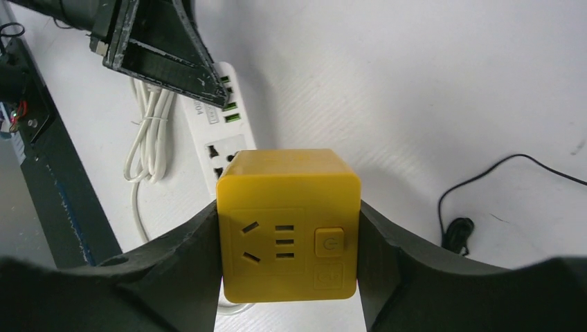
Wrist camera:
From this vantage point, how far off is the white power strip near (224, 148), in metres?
Around 0.253 m.
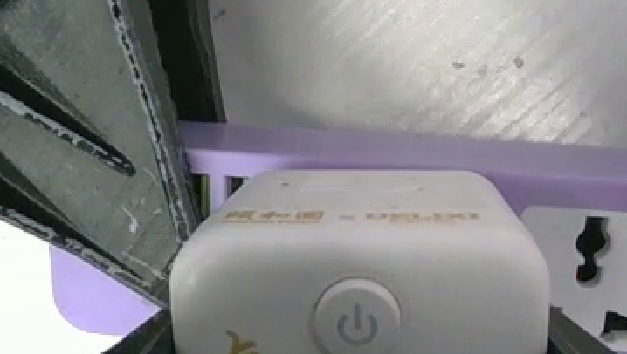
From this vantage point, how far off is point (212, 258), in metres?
Around 0.105 m.
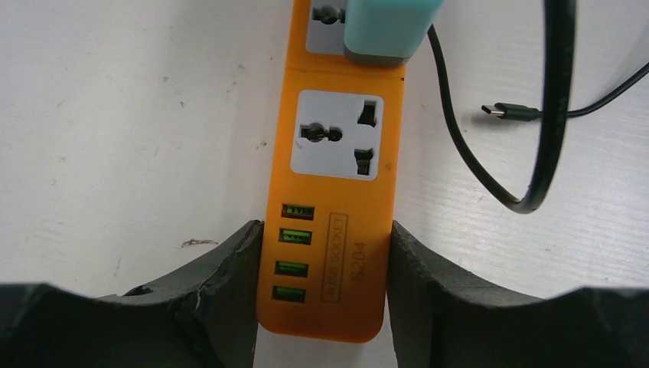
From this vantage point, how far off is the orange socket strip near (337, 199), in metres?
Around 0.125 m.
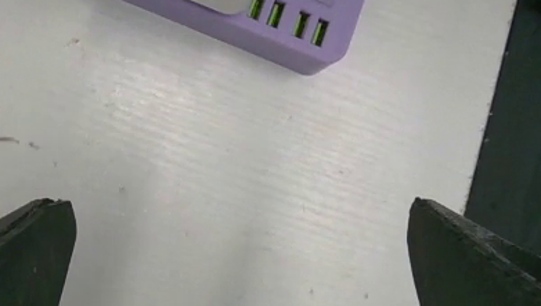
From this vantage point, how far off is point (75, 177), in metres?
Around 0.292 m.
